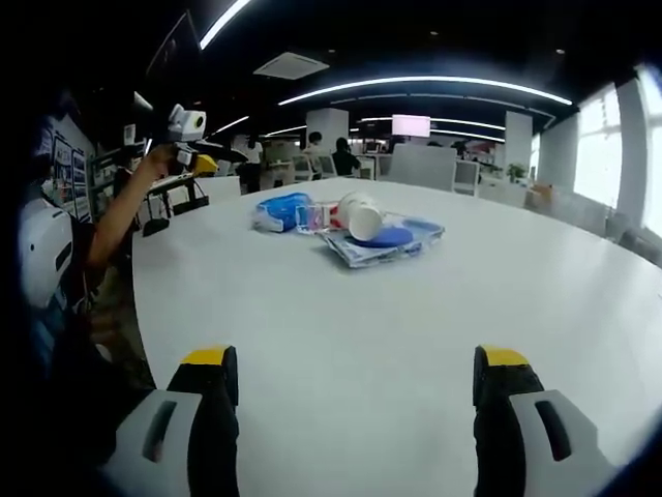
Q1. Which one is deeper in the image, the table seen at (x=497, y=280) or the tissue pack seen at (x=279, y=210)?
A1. the tissue pack

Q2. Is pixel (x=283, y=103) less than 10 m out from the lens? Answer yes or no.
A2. yes

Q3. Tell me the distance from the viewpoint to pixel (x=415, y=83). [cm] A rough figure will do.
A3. around 357 cm

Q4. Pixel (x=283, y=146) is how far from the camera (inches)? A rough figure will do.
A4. around 200 in

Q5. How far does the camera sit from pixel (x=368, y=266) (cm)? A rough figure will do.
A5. around 31 cm

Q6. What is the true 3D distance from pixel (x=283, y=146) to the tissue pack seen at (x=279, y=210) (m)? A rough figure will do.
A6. around 5.56 m

